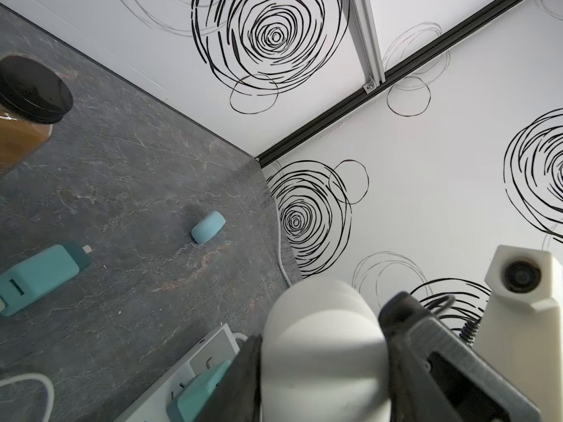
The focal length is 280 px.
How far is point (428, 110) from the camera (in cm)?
77.7
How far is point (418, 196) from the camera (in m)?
0.732
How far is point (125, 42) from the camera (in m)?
0.454
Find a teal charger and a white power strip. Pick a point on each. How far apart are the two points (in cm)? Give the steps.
Teal charger: at (33, 278), depth ≈ 19.7 cm
White power strip: at (145, 415), depth ≈ 22.6 cm
Gap across the image ≈ 12.7 cm
Depth gap = 22.6 − 19.7 = 2.9 cm
Distance = √(gap across the image² + depth gap²) = √(12.7² + 2.9²) = 13.0 cm
